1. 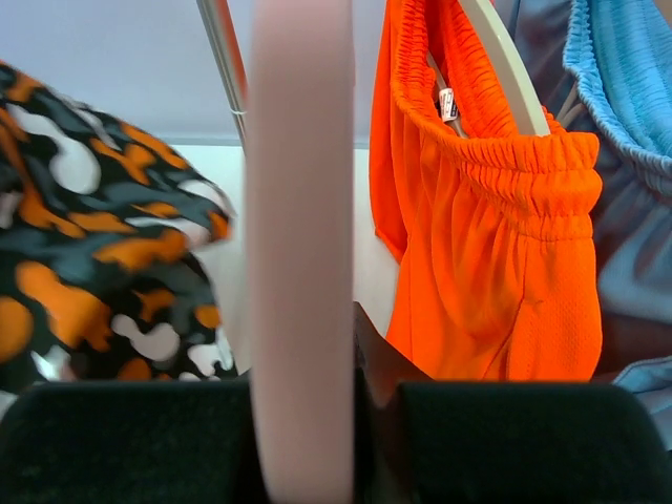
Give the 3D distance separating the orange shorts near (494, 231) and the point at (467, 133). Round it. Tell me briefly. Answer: Around 11 cm, point to point.
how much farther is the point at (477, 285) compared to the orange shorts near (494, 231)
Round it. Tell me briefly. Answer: Around 4 cm deeper.
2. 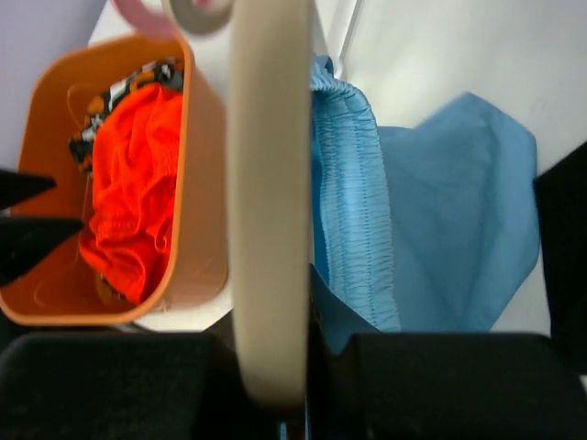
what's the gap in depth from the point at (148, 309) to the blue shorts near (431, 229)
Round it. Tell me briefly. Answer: The blue shorts near (431, 229) sits 8 cm further back.
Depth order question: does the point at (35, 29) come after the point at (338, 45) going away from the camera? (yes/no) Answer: Yes
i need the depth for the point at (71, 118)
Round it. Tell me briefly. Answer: 57 cm or so.
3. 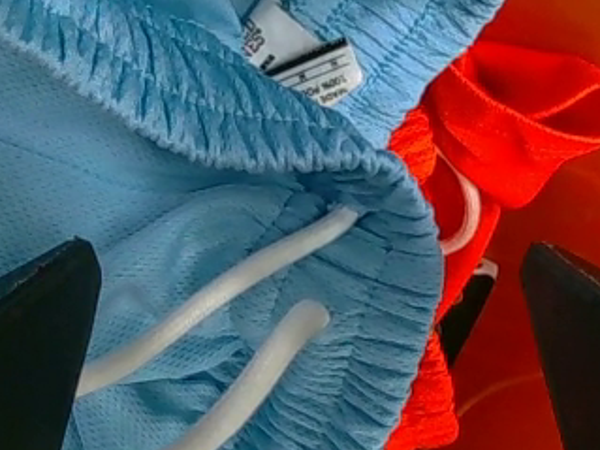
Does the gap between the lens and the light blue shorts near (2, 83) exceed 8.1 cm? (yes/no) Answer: Yes
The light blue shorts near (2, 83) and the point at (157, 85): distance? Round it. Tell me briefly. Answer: The distance is about 5 cm.
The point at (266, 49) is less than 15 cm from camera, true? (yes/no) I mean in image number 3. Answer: No
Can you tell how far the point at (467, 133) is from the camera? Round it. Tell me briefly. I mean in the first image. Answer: Looks like 31 cm.
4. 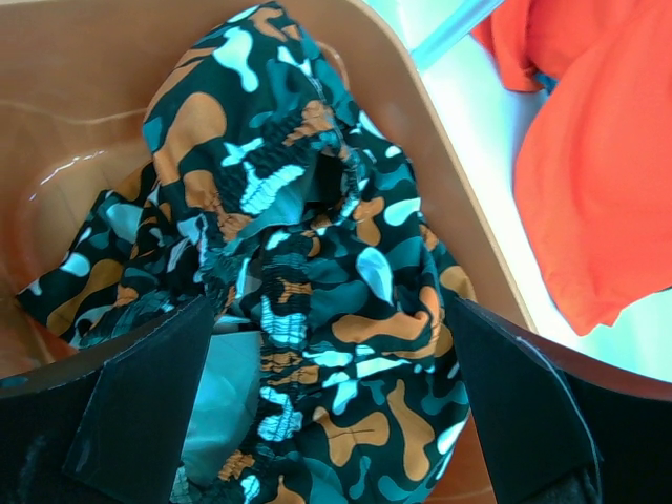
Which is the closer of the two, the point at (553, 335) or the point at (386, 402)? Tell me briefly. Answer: The point at (386, 402) is closer.
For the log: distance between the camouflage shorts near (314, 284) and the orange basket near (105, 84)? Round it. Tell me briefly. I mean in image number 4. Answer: Straight line: 17 cm.
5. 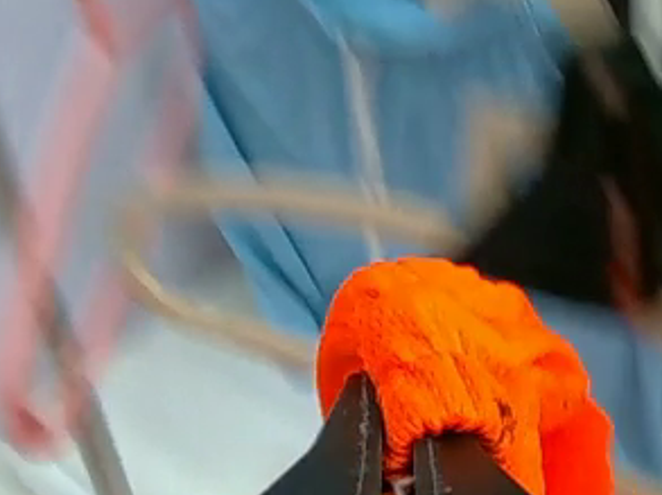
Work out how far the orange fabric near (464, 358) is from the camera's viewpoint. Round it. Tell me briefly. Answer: It's roughly 12 cm from the lens.
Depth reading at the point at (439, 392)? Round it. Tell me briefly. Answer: Looks like 12 cm.
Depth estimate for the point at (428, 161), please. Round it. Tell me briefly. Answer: Estimated at 65 cm.
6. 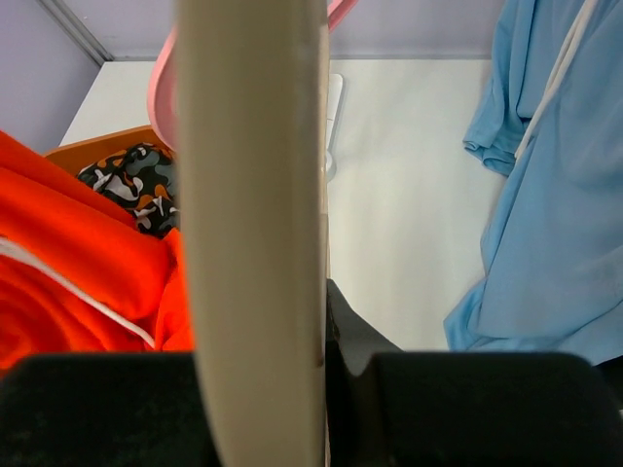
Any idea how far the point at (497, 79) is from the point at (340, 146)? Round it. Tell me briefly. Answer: Best guess: 25 cm.
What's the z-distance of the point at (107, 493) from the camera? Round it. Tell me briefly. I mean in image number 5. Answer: 63 cm.
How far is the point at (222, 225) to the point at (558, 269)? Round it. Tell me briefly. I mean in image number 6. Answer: About 38 cm, straight-line.
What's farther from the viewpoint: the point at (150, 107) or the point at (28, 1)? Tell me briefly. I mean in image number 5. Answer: The point at (150, 107).
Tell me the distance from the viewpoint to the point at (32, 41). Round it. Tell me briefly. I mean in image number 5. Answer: Around 76 cm.
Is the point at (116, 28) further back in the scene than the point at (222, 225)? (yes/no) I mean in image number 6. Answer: Yes
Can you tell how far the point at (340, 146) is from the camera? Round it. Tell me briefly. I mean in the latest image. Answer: Looks like 64 cm.
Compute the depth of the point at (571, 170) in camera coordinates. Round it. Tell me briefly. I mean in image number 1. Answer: The depth is 16 cm.
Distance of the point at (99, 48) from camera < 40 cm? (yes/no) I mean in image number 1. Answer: No
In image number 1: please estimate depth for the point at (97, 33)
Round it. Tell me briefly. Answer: Close to 61 cm.
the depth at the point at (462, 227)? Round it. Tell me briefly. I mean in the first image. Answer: Approximately 27 cm.
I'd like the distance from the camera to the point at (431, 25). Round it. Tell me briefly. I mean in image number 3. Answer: Its depth is about 19 cm.
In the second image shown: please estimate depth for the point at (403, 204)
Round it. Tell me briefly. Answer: I'd say 46 cm.
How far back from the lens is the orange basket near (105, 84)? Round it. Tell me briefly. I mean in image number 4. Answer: Estimated at 24 cm.
